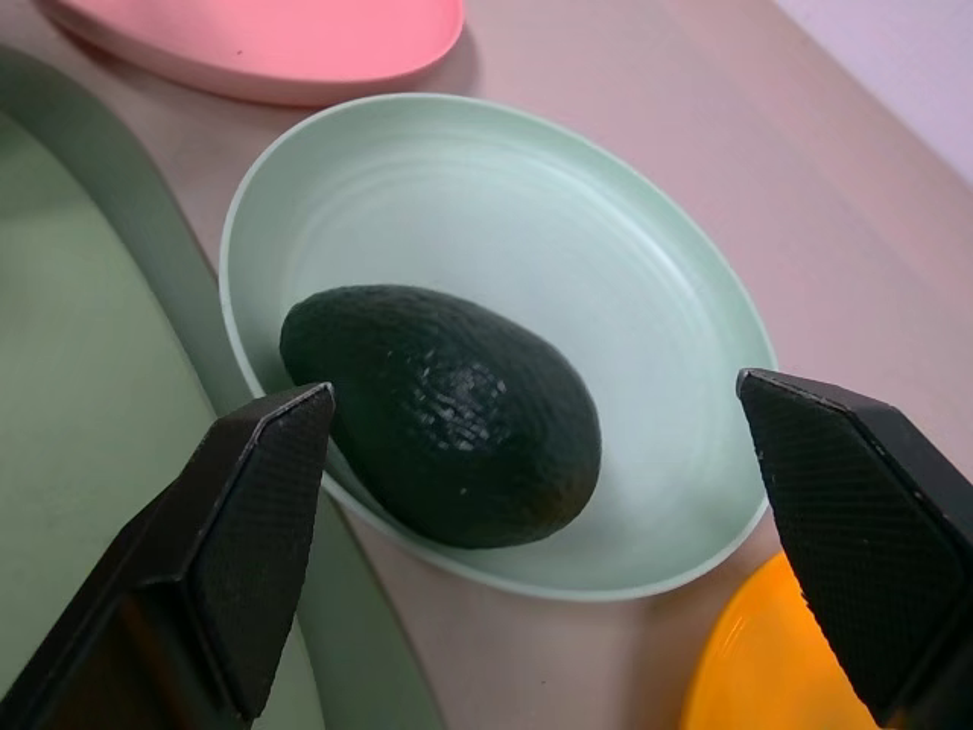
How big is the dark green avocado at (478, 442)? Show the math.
True size ~ 7.3 cm
Endpoints: (375, 286), (542, 538)
Size in the image = sqrt((542 - 375)**2 + (538 - 286)**2) = 302 px
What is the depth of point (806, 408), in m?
0.083
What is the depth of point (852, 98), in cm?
51.9
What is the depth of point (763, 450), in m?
0.096
